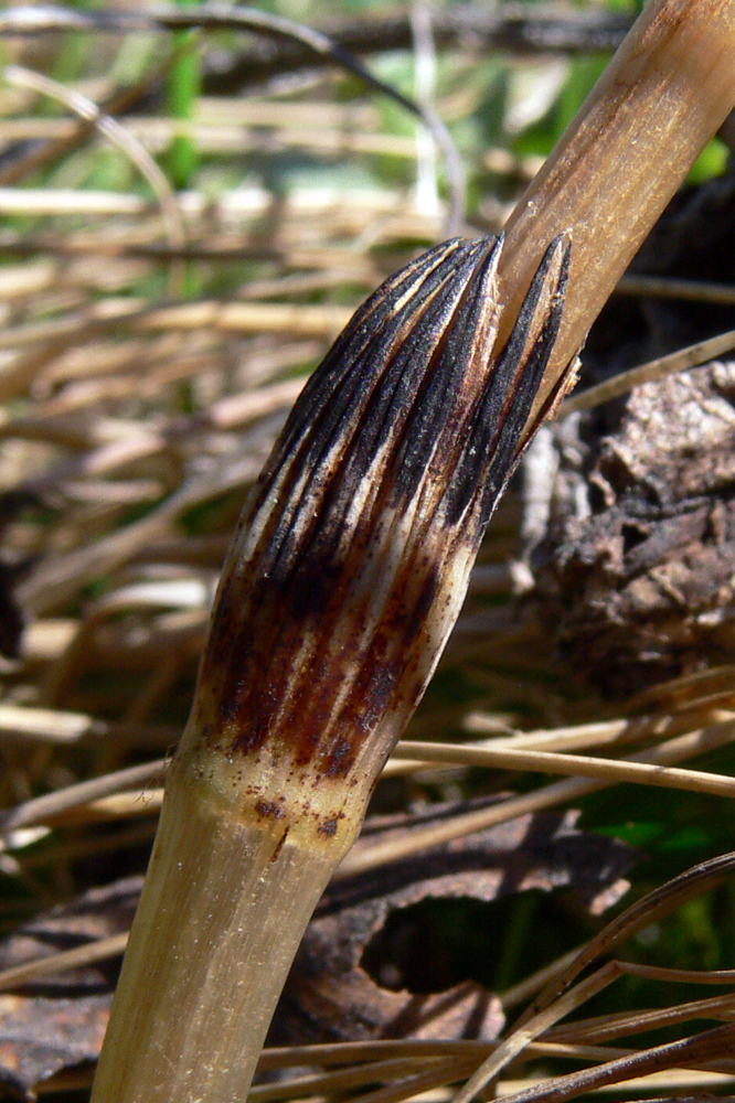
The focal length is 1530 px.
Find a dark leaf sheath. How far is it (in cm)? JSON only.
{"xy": [372, 516], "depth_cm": 4.3}
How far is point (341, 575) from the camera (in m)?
0.043
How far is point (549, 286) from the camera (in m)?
0.044
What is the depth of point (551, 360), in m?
0.045
